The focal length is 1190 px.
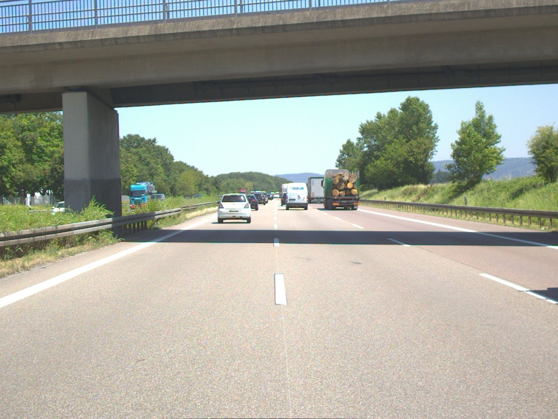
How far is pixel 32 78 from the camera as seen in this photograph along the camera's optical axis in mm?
41505

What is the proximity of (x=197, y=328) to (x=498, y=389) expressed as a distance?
5064 millimetres

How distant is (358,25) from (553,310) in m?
20.7

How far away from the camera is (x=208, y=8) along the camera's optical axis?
39645 mm

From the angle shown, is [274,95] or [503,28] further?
[274,95]

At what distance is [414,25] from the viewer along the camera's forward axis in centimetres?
3526

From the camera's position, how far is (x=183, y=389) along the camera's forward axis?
30.7ft

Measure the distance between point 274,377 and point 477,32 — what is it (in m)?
28.1

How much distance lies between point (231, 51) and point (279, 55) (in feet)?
5.44

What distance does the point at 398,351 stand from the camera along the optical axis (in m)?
11.6

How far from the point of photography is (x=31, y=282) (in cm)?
2097

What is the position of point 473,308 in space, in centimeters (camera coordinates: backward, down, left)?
(-1593, 131, -258)

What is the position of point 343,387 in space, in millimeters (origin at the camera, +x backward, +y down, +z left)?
(-9383, 1388, -505)

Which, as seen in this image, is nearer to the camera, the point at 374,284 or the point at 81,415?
the point at 81,415

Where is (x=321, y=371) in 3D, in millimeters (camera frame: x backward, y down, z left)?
(-10241, 1378, -363)

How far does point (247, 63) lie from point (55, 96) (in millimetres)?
12801

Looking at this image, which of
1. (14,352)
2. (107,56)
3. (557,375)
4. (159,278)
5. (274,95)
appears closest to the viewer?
(557,375)

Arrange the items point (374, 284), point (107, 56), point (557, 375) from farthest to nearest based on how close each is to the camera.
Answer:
point (107, 56) > point (374, 284) > point (557, 375)

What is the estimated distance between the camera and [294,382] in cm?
963

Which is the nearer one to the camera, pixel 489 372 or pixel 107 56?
pixel 489 372

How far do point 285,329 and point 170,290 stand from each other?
18.3 ft

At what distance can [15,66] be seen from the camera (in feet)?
137

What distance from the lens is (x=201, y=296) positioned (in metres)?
17.9
